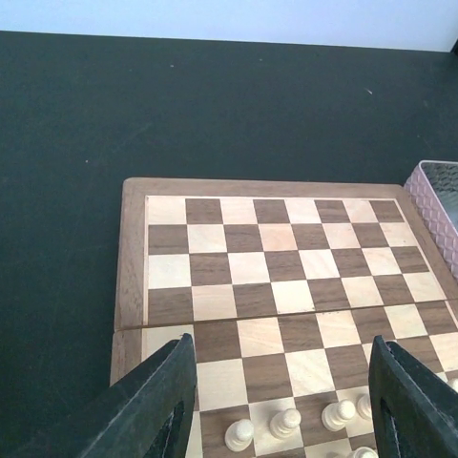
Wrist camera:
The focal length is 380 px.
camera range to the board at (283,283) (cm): 29.8
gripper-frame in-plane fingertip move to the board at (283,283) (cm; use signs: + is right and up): (-0.2, -9.5)
